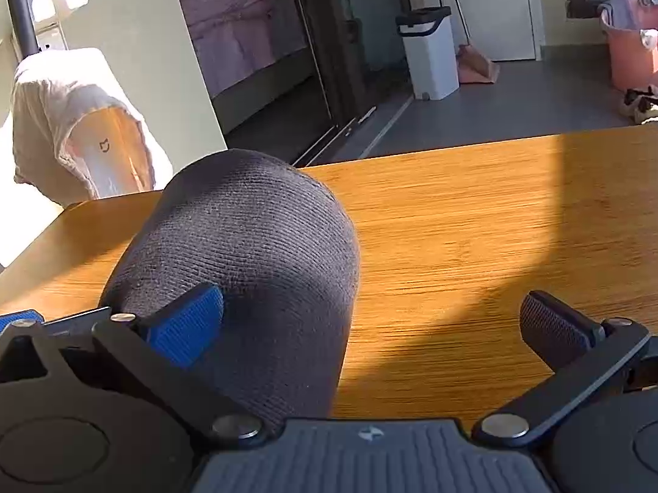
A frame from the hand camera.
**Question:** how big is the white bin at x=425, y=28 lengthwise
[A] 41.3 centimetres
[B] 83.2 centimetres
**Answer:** A

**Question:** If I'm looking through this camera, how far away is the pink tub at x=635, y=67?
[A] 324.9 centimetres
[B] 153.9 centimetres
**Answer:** B

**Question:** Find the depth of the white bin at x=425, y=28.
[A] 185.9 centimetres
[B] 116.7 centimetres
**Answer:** A

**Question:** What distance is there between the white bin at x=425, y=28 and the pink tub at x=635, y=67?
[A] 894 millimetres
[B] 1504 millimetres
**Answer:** A

